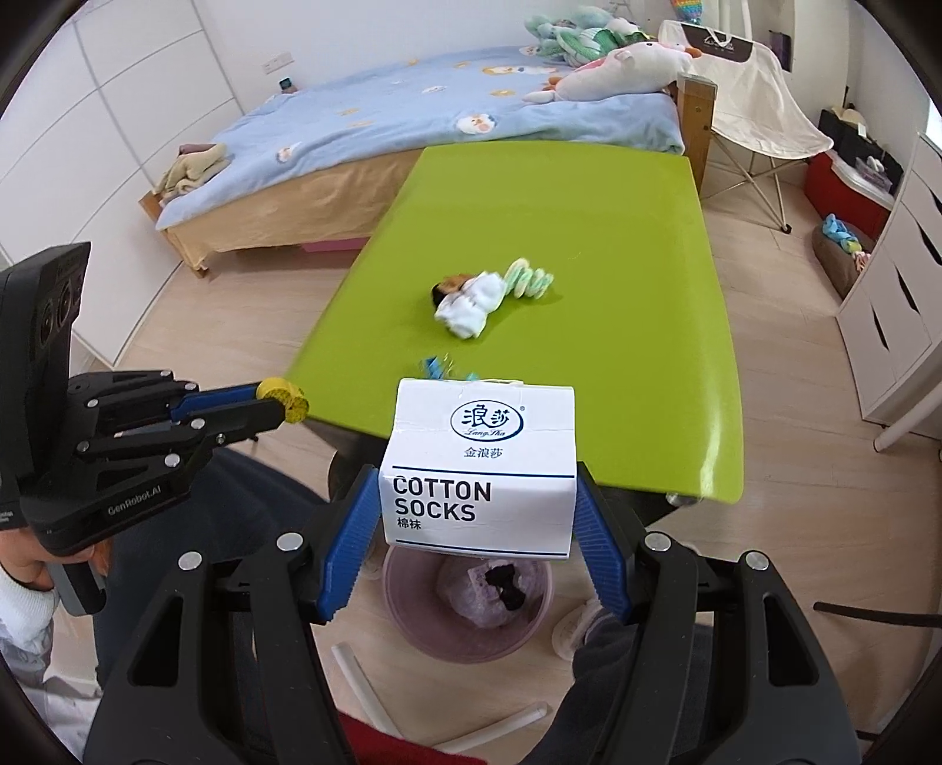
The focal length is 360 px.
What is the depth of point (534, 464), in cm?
11.2
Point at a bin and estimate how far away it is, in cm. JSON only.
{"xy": [413, 624], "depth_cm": 38.3}
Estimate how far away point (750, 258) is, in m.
0.813
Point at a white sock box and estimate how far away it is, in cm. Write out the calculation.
Position in the image: (480, 471)
Edge pixels: (382, 461), (576, 474)
Size in the image = √((576 − 382)² + (474 − 461)²) = 194 px
True size ≈ 6.4 cm
Distance = focal length × true size / size in the image = 360 × 6.4 / 194 = 11.9 cm
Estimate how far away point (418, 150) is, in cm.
64.5
